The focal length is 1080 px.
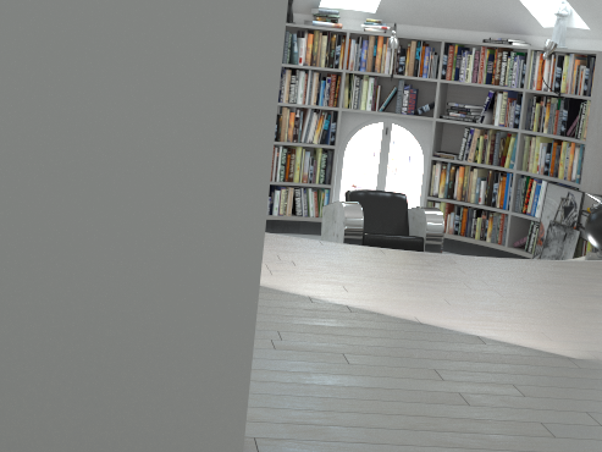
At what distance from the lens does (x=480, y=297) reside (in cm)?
537

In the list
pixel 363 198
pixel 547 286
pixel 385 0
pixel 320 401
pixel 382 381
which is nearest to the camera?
pixel 320 401

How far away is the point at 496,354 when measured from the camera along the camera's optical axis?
433 cm

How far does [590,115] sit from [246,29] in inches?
288

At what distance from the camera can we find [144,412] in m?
2.43

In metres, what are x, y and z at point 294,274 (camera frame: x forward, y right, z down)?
(5.46, -0.03, 0.24)

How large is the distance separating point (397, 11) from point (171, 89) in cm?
860

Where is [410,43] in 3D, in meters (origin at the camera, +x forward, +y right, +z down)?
(10.54, 1.08, -1.79)

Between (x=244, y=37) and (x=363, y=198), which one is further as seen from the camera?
(x=363, y=198)

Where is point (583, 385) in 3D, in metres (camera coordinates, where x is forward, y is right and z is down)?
(4.04, 1.03, 0.58)

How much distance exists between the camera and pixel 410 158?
3606cm

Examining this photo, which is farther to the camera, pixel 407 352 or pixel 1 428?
pixel 407 352

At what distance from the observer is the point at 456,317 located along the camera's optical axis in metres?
4.90

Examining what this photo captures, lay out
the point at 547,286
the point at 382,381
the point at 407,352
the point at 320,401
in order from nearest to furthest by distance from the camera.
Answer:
the point at 320,401 < the point at 382,381 < the point at 407,352 < the point at 547,286

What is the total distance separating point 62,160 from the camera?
90.9 inches

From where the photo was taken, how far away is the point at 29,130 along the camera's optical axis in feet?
7.51

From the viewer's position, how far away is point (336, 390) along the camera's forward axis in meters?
3.67

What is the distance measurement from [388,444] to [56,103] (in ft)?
4.96

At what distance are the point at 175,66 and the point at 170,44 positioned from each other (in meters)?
0.05

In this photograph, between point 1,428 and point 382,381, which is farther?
point 382,381

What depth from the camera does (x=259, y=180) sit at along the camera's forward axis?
2375 millimetres

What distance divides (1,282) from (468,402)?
1.87 metres

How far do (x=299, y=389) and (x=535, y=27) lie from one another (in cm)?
724
